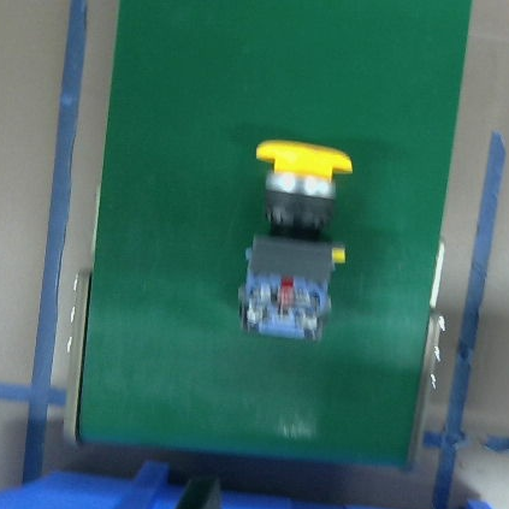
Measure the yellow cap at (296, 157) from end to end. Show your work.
True size ≈ 4.2 cm
Edge pixels: (256, 151), (351, 167)
Apparent size = sqrt((351 - 256)^2 + (167 - 151)^2) = 96 px
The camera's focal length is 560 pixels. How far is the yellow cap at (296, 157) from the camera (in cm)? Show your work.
Depth = focal length * true size / apparent size = 560 * 4.2 / 96 = 24.5 cm
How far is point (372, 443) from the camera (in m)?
0.26
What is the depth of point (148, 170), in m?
0.24
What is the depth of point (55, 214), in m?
0.31
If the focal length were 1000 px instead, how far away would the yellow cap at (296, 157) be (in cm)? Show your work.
Depth = focal length * true size / apparent size = 1000 * 4.2 / 96 = 43.8 cm
